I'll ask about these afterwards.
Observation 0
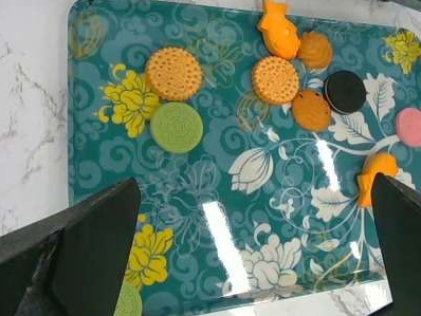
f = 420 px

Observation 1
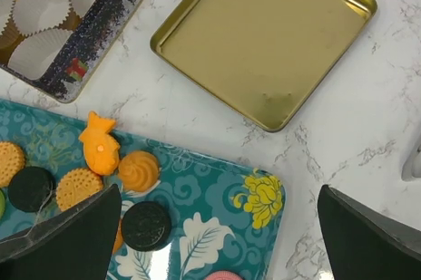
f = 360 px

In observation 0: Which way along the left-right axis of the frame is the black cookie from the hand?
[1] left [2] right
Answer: 2
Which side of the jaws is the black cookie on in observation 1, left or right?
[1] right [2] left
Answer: 2
